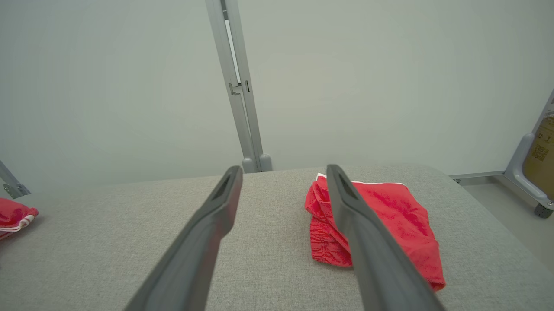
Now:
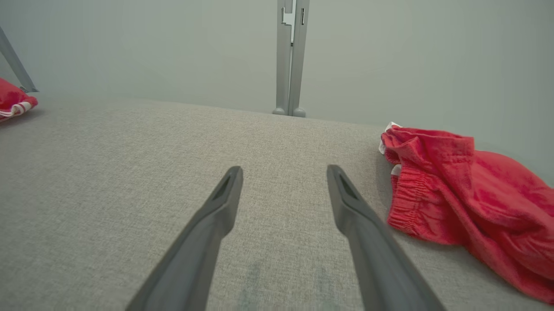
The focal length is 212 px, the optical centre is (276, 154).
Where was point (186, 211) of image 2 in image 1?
hidden
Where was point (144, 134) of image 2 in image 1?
[134, 223]
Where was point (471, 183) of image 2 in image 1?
hidden
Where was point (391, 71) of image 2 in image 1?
[328, 113]
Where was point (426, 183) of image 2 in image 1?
[323, 230]
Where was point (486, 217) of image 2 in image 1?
hidden
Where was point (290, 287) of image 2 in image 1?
out of view
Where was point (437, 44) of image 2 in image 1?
[357, 86]
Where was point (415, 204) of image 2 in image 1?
[322, 244]
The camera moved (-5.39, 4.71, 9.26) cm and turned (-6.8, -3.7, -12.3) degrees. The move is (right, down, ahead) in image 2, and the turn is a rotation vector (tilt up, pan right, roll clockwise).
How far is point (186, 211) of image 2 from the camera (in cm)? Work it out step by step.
Match in image 1: hidden, so can't triangulate
Depth ≈ 17.5 cm
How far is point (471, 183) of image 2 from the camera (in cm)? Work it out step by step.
Match in image 1: hidden, so can't triangulate
Depth ≈ 13.1 cm
